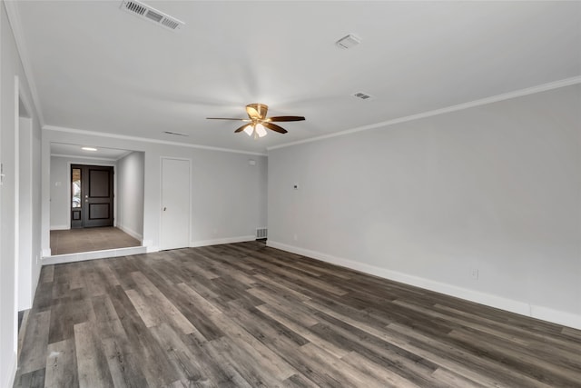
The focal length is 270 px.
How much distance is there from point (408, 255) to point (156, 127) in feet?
16.3

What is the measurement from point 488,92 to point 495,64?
2.62 ft

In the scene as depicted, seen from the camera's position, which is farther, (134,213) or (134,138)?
(134,213)

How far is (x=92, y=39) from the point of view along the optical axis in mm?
2238

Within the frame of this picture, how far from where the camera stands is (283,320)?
3049 mm

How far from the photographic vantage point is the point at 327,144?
5.68 meters

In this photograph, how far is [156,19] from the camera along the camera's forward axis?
1978 millimetres

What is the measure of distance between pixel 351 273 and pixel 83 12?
471 cm

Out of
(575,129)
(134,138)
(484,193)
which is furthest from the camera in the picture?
(134,138)

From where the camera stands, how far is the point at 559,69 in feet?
8.96

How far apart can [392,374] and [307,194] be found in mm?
4249

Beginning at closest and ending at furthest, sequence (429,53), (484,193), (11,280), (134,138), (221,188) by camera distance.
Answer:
(11,280) < (429,53) < (484,193) < (134,138) < (221,188)

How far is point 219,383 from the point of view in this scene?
2035mm

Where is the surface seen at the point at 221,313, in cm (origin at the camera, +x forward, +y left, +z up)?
(322, 80, -140)

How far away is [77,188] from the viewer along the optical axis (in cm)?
970

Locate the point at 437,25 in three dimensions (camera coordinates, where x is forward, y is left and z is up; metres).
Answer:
(2.04, -1.09, 1.25)

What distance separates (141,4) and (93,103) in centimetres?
258

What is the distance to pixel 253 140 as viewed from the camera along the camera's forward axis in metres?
6.29

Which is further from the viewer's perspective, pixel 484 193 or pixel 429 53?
pixel 484 193

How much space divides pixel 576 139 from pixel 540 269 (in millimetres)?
1478

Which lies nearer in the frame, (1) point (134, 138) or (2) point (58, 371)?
(2) point (58, 371)

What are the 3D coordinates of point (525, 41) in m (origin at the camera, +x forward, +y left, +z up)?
(2.23, -1.91, 1.24)

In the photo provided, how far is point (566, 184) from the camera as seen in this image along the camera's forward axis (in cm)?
300
